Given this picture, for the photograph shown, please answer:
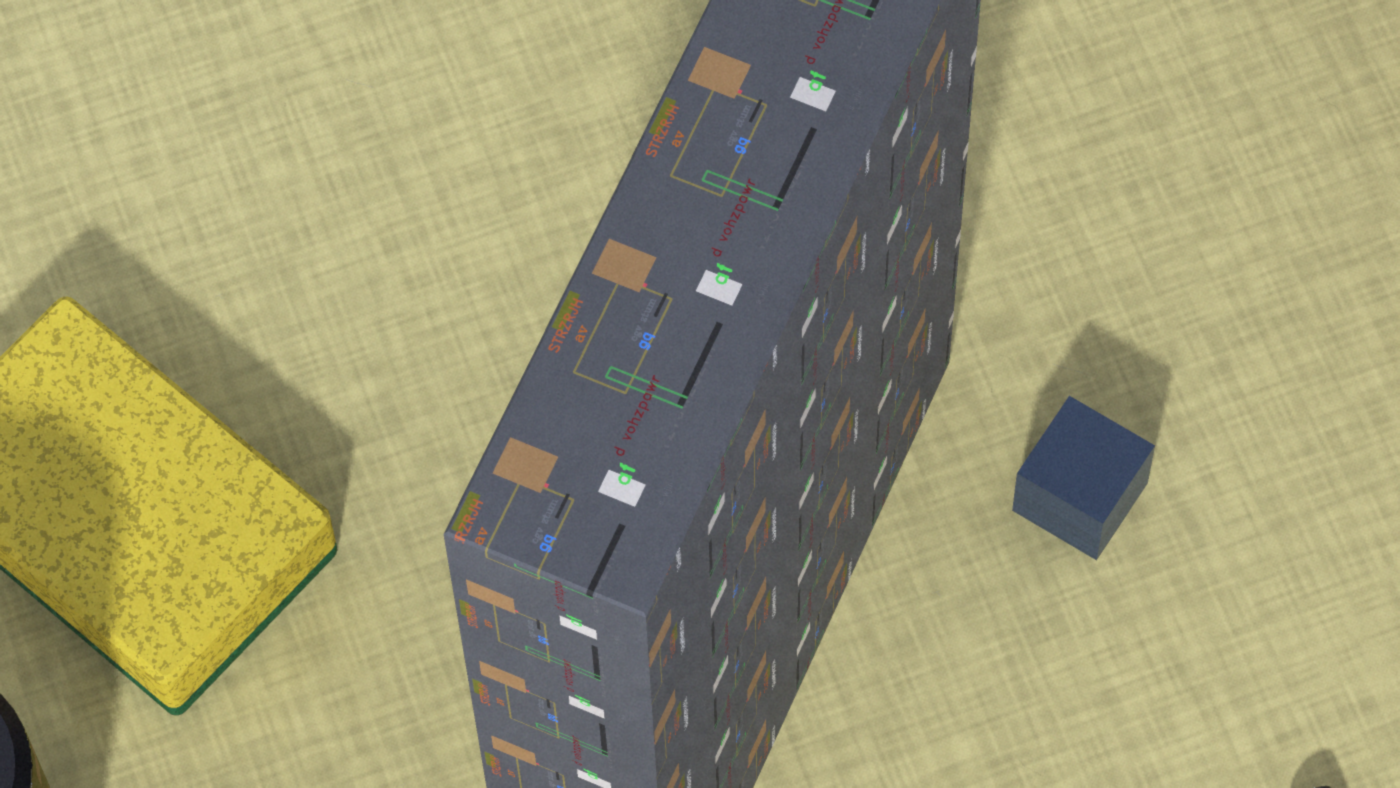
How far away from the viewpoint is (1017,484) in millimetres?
1427

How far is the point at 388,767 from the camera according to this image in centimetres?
141.8

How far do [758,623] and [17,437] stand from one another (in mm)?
261

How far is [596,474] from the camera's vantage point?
1137mm

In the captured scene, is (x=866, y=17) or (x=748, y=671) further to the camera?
(x=748, y=671)

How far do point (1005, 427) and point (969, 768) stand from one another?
0.111 metres

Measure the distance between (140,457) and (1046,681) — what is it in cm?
27.9

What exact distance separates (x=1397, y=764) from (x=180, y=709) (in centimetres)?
36.2

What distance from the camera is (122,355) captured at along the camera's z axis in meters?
1.438

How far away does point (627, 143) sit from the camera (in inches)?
59.00

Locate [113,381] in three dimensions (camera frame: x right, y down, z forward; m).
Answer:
(-0.177, -0.004, 1.435)

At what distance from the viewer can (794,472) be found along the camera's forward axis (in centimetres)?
125.5

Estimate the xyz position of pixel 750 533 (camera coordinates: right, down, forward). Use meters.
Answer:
(0.013, 0.036, 1.224)

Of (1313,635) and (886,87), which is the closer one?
(886,87)

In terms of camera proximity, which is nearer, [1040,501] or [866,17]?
[866,17]

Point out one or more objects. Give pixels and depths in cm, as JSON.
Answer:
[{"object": "sponge", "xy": [143, 510], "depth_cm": 141.8}]

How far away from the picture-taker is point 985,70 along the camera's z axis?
1507 mm

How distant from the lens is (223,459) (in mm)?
1424
